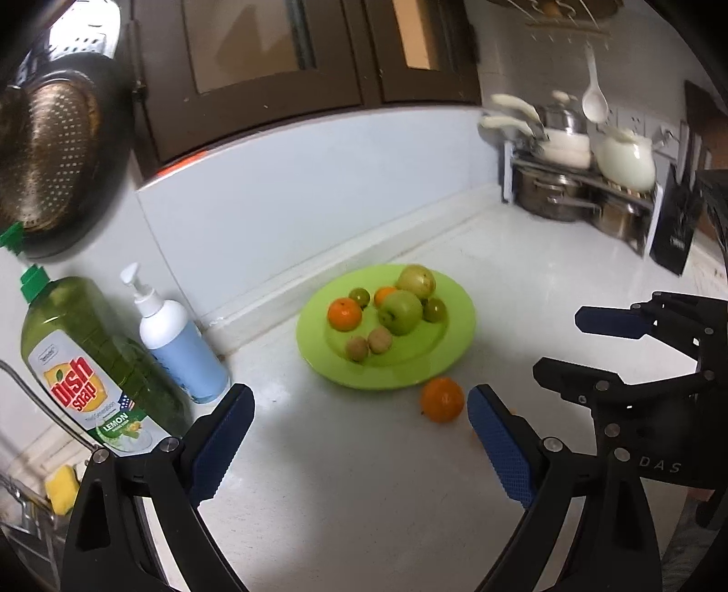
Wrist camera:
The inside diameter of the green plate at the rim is 7.7 inches.
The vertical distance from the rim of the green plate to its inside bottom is 0.6 inches.
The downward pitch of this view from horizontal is 37 degrees.
